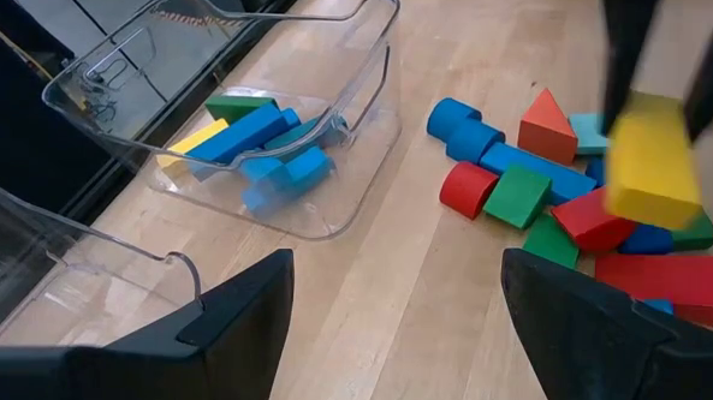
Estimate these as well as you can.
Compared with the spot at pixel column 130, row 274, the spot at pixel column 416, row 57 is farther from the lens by 10.0 cm.
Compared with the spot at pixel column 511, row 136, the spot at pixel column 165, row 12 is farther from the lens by 6.3 cm.
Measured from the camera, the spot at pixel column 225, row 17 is 38.3 cm away.
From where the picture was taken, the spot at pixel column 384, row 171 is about 31.7 cm away.
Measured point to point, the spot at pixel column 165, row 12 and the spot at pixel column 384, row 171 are 26.5 cm apart.
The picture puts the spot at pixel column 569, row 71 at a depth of 34.3 cm.
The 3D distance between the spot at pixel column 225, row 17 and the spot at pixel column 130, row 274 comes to 25.5 cm.
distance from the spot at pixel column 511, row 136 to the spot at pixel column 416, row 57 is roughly 14.8 cm
